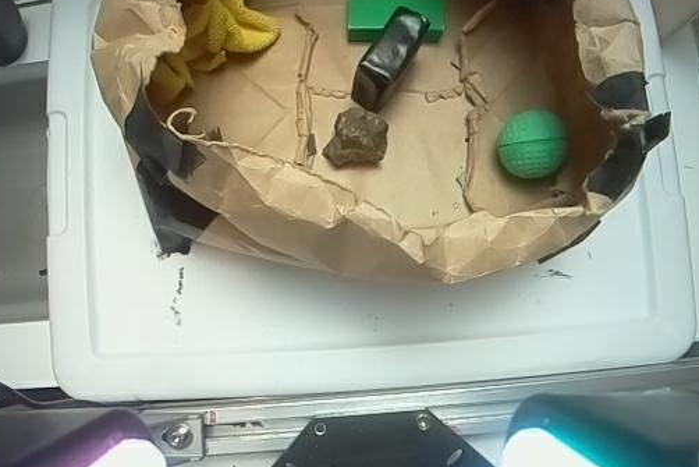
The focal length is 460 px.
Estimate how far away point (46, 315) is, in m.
0.295
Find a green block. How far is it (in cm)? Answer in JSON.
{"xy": [372, 4], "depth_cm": 28.8}
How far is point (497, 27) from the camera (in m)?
0.292
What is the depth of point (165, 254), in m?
0.290
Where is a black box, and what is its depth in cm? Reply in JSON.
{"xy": [389, 56], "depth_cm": 26.3}
